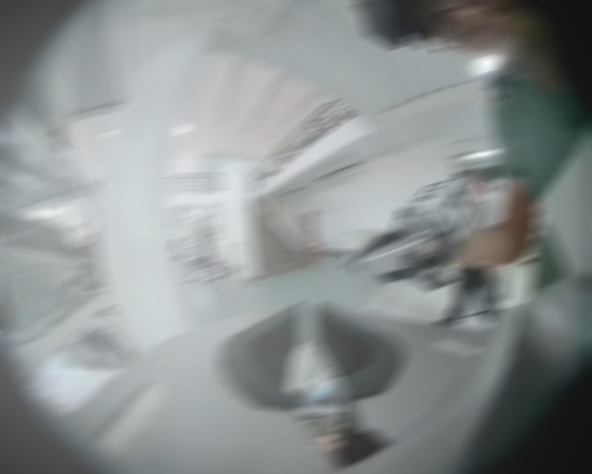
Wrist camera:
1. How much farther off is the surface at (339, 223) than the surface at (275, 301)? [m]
About 2.23 m.
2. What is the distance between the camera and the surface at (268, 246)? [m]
About 3.33 m.
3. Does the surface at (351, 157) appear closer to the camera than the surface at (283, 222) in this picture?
Yes.
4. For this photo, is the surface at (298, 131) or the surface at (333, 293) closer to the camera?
The surface at (333, 293).
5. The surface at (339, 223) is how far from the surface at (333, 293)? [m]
About 2.50 m.
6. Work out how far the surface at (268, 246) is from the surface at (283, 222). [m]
About 1.32 m.
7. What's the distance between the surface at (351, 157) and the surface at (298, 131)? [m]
About 1.63 m.
